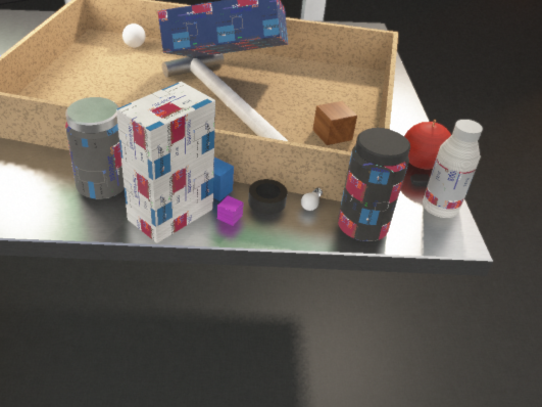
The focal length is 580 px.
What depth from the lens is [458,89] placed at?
2356mm

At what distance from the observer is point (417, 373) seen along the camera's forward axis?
1321mm

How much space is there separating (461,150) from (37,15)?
91.2 cm

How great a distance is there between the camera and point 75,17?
1065 millimetres

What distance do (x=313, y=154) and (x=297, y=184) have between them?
2.12 inches

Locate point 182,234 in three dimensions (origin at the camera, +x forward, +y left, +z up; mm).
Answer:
(705, 109, -38)

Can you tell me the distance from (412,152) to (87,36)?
0.675 meters

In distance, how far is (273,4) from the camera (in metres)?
0.804

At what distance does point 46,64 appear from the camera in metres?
0.994

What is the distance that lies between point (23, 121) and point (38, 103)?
0.147 ft

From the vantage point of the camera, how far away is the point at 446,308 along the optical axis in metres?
1.476

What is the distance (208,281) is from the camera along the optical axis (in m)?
1.469

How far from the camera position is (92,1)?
1092 mm

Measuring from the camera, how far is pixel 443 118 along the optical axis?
2179 millimetres

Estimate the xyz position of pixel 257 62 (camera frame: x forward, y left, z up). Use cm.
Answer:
(106.5, 2.5, 25.9)

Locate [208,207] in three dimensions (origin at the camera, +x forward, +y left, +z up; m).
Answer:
(0.735, 0.080, -0.005)
